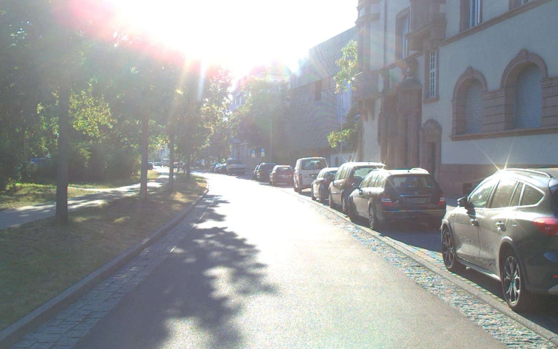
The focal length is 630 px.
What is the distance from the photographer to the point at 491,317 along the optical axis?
6668 mm

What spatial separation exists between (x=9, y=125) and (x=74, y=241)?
1708 centimetres

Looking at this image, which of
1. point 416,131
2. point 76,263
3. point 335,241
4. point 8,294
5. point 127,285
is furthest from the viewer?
point 416,131

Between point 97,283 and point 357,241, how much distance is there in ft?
20.9

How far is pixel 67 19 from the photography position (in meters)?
11.9

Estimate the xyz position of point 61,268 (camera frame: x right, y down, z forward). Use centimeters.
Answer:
(-290, 120, 844)

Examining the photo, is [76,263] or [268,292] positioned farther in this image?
[76,263]

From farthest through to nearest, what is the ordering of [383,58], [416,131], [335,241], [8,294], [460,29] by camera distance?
1. [383,58]
2. [416,131]
3. [460,29]
4. [335,241]
5. [8,294]

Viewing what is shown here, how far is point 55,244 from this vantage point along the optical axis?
10.2m

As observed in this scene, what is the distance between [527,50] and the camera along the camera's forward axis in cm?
2145

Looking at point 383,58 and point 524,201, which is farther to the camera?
point 383,58

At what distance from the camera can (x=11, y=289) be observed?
7.18 metres

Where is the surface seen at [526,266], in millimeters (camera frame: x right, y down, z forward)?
(2595, 925, 6609)

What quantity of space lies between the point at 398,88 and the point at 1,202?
19.6 m

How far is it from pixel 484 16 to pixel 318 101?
172ft

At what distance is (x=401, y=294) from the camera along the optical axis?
761 centimetres

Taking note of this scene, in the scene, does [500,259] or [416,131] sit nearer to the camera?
[500,259]

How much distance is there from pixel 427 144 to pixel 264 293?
24186 millimetres

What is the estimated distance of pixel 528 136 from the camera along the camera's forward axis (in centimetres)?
2153

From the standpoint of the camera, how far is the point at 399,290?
7.84 m

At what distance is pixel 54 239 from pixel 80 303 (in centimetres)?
405

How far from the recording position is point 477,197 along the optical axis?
29.5 feet

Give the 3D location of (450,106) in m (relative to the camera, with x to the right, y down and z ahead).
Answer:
(7.57, -2.85, 27.56)
